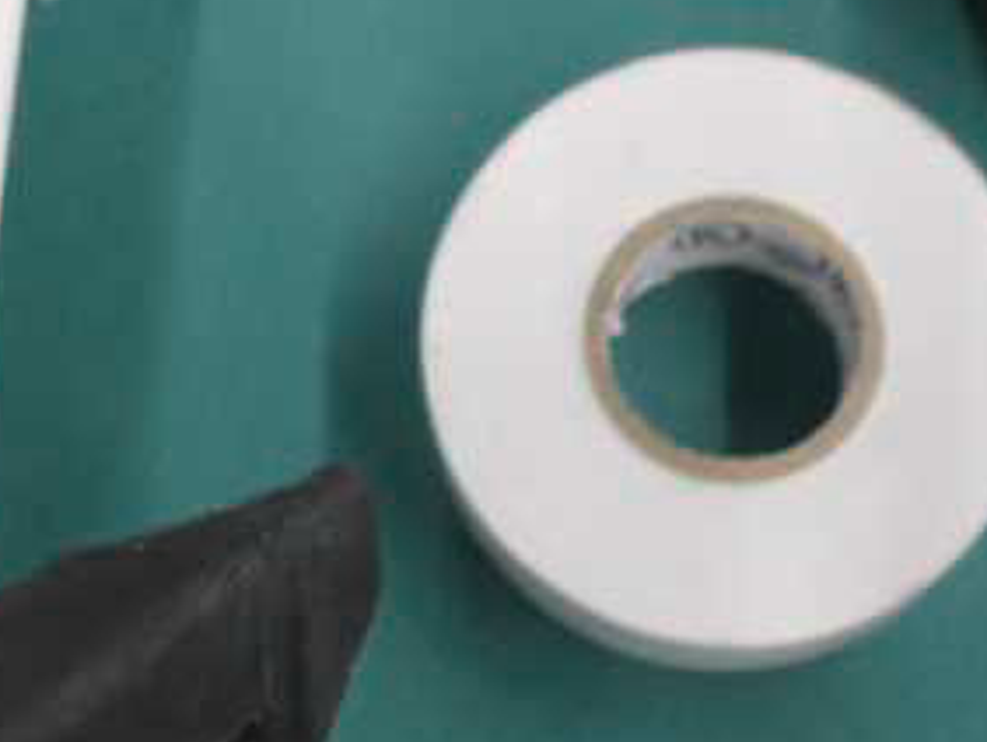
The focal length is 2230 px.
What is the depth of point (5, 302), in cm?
28.0
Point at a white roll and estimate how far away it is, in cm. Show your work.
Location: (775, 166)
Edge pixels: (511, 573), (946, 138)
Size in the image = √((946 − 511)² + (573 − 138)²) = 615 px
Actual size ≈ 7.6 cm
Distance = focal length × actual size ÷ size in the image = 2230 × 7.6 ÷ 615 = 27.6 cm
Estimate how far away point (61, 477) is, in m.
0.28
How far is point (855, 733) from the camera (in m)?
0.28
